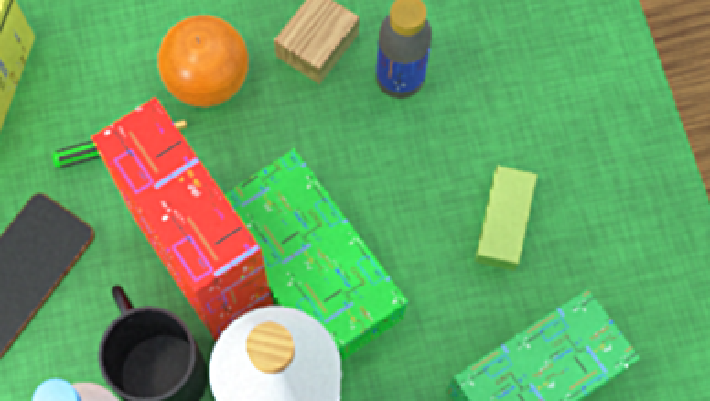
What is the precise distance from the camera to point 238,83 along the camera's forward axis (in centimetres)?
106.7

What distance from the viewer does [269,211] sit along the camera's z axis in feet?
3.29

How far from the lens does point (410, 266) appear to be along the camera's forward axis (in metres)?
1.06

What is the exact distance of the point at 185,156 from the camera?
876mm

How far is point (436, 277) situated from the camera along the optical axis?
41.45 inches

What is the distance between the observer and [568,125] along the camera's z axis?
3.616ft

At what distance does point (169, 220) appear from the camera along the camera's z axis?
860 millimetres

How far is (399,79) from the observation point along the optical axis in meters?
1.07

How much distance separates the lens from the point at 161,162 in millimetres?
875

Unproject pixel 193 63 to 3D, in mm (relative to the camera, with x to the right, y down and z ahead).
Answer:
(-143, -121, 1038)
